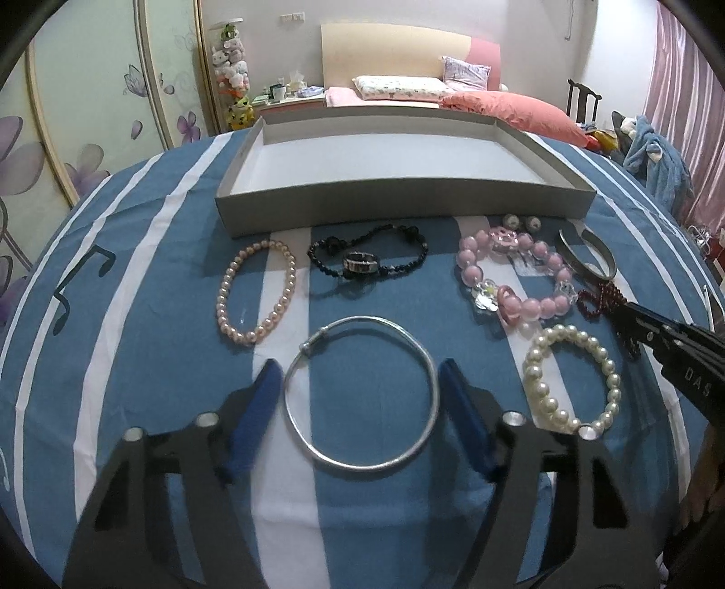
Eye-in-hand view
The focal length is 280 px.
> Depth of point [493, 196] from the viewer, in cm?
17.9 centimeters.
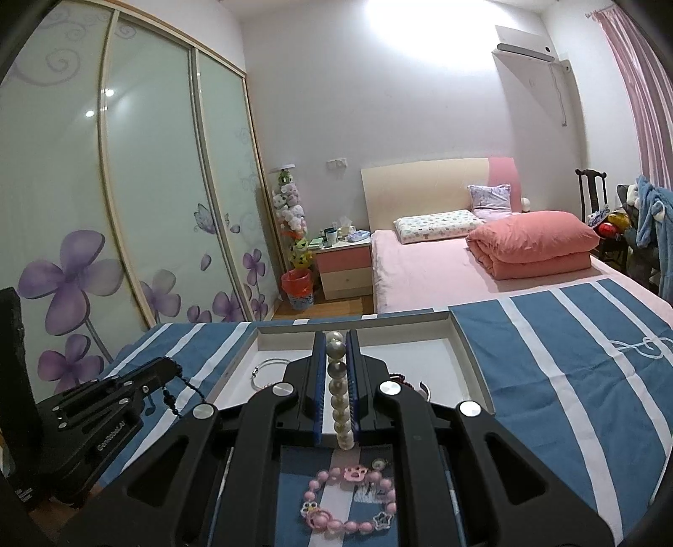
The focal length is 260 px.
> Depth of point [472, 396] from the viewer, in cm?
24.3 centimeters.
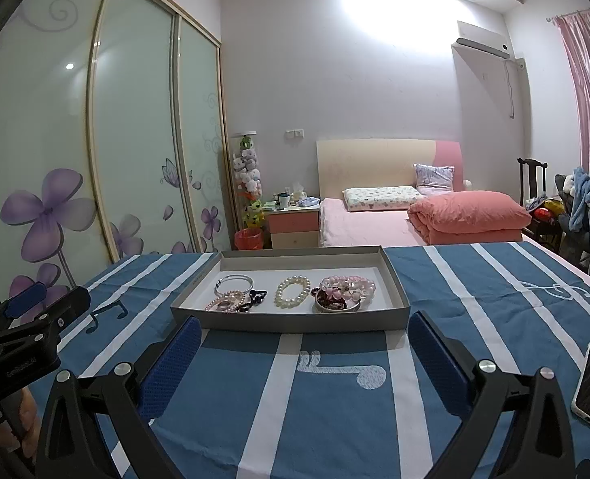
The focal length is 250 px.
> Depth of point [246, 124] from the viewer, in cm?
225.2 centimeters.
